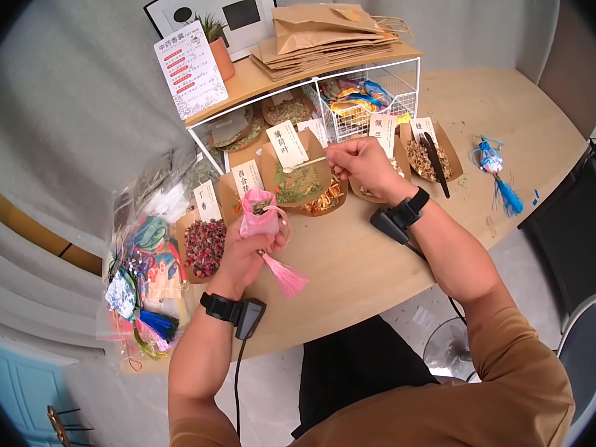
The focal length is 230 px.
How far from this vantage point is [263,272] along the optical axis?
39.0cm

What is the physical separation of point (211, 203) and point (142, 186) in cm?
23.8

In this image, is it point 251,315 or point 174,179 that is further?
point 174,179

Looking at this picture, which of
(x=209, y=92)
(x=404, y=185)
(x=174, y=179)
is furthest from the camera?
(x=174, y=179)

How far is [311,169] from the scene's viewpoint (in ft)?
1.415

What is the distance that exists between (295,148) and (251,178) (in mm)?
112

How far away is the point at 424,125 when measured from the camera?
1.427ft

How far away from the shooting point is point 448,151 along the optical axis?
40.4cm

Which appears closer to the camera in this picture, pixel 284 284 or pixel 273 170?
pixel 284 284

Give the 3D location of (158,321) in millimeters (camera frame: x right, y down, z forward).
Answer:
(-269, 188, 350)

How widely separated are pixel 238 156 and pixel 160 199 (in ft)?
0.758

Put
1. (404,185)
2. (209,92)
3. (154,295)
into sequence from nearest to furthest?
1. (404,185)
2. (209,92)
3. (154,295)

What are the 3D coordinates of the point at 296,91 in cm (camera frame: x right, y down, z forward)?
(-0.5, -37.0, 56.6)

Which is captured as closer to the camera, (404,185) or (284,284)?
(404,185)

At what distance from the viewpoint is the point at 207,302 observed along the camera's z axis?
12.57 inches

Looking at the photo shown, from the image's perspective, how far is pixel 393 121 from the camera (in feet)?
1.359

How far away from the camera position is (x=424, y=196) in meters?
0.296

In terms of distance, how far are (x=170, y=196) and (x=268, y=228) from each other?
33.4 centimetres

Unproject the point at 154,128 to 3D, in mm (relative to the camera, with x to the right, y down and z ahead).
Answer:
(-398, -262, 503)

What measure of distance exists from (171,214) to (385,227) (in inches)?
18.43

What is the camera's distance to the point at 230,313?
327 mm

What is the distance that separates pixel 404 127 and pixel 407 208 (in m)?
0.255

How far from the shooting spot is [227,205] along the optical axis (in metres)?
0.437
